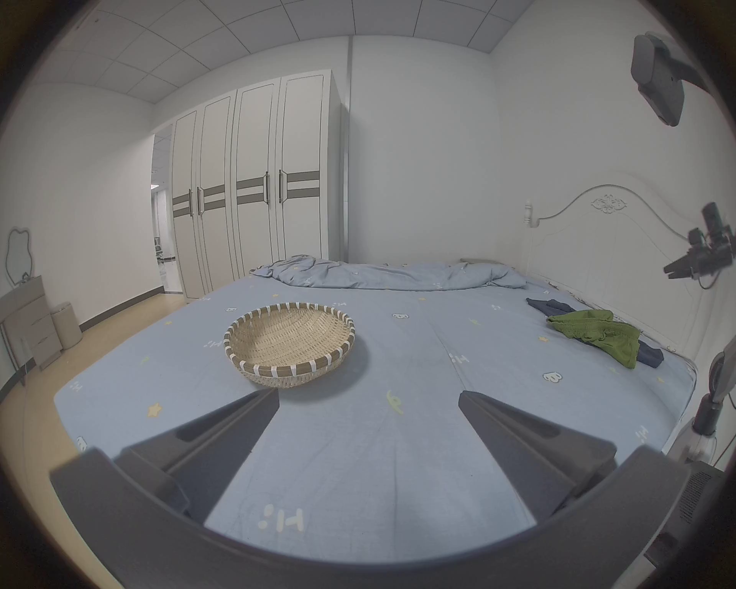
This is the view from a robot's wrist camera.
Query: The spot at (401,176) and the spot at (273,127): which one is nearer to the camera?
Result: spot at (273,127)
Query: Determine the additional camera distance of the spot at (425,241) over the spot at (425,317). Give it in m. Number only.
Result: 1.23
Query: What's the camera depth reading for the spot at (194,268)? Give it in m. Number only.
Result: 1.44
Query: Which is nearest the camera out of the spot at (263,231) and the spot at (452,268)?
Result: spot at (452,268)
